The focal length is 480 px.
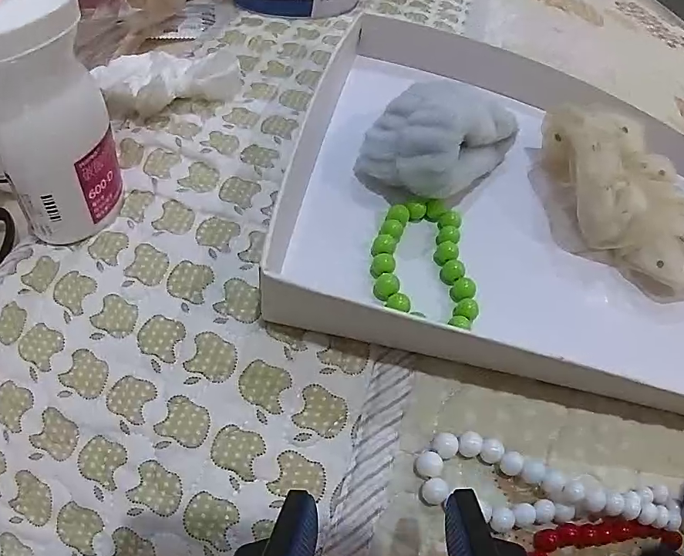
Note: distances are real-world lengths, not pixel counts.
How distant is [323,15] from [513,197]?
0.208 m

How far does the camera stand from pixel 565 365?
0.522ft

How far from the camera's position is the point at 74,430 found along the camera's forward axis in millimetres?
148

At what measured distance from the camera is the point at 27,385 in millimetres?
151

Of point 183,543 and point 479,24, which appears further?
point 479,24

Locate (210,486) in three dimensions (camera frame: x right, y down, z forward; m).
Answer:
(-0.047, 0.069, 0.147)

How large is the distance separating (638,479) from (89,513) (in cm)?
22.6

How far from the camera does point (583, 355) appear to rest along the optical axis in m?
0.193

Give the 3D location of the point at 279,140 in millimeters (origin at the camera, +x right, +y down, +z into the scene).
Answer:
(-32, -72, 237)

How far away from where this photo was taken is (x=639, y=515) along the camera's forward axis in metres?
0.145

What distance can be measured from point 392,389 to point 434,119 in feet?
0.374

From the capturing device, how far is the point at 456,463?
0.531ft

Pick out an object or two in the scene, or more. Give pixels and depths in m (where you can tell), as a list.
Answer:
- tray stand white pill bottles (50, 119): 0.144 m
- green bracelet (428, 266)
- red bead bracelet (599, 535)
- white bead bracelet (537, 473)

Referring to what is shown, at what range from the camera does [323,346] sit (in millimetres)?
181

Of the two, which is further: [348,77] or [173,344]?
[348,77]

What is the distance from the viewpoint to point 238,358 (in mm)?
174

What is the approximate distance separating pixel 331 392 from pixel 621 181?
0.597 feet
